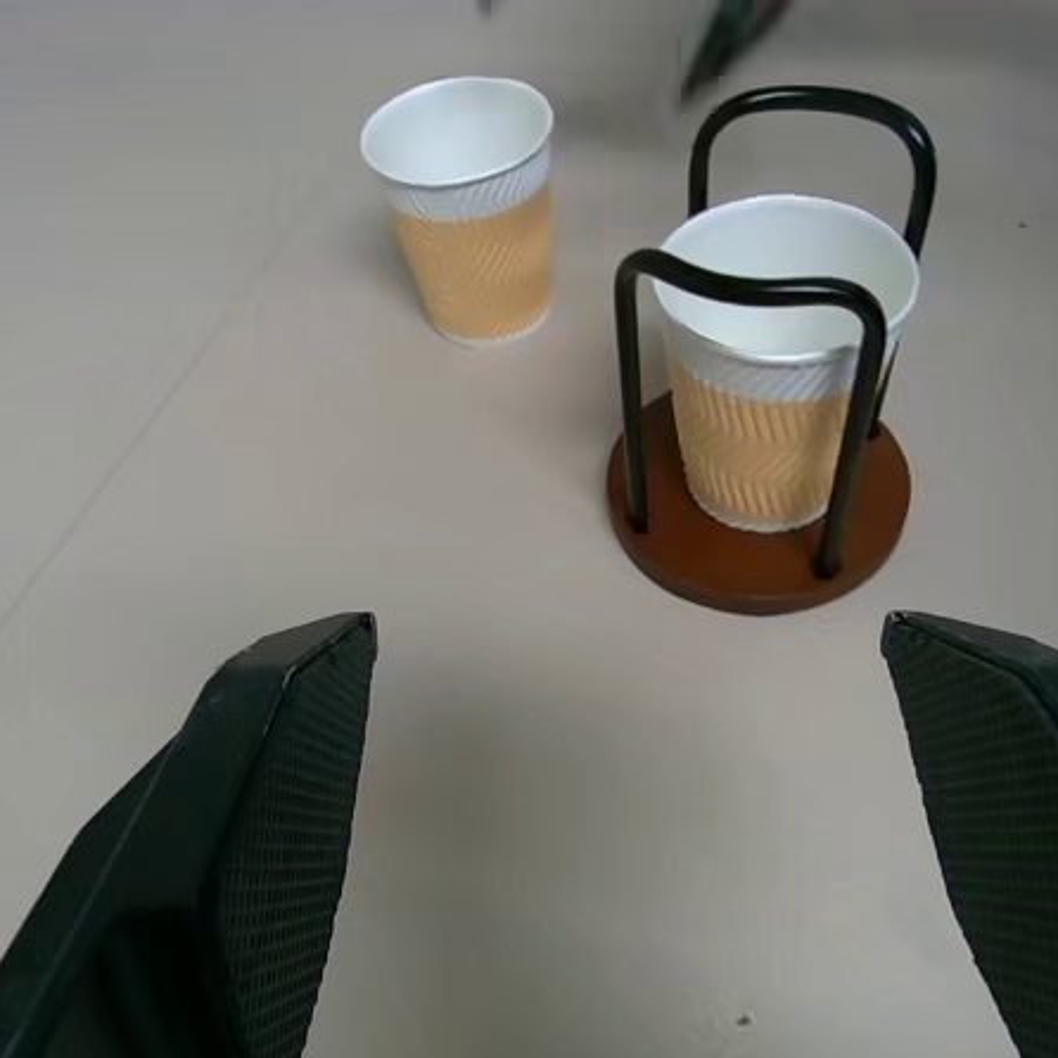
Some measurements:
**Not the length, the width: how wide is the cup at (459,148)? No need to be exact. Answer in a sentence.**
To fit around the cup at (459,148), the fingers should spread 2 inches.

**What is the longest measurement of the cup at (459,148)? No need to be exact. Answer in a sentence.**
The overall length of the cup at (459,148) works out to 4 inches.

**Which is nearer to the camera, would you say: the holder or the cup at (459,148)? Answer in a sentence.**
Of the two, the holder and the cup at (459,148), the one nearest the camera is the holder.

